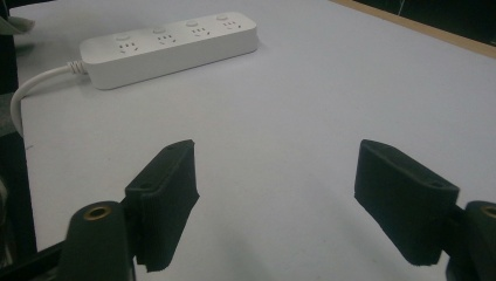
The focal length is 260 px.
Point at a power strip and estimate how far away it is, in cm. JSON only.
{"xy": [131, 56], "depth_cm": 26.3}
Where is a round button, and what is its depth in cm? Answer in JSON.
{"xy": [192, 24], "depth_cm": 32.0}
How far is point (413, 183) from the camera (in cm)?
7.4
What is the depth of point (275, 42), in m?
0.357
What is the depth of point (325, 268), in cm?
14.5
